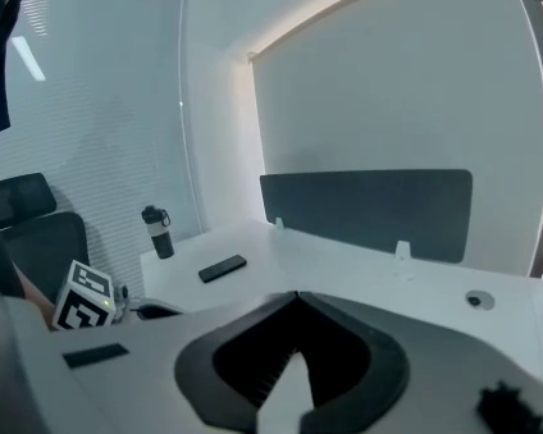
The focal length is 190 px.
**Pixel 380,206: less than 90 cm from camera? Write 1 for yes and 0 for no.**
1

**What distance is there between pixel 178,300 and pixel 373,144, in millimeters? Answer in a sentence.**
Going straight from pixel 178,300 to pixel 373,144 covers 810 mm.

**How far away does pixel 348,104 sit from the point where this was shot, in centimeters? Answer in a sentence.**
Pixel 348,104 appears at a camera distance of 63.2 cm.

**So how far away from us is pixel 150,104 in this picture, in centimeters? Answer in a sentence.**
The distance from the camera to pixel 150,104 is 80.1 cm.

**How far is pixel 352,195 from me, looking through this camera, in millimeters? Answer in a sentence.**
The depth of pixel 352,195 is 550 mm.

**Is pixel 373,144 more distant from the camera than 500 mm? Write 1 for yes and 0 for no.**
1

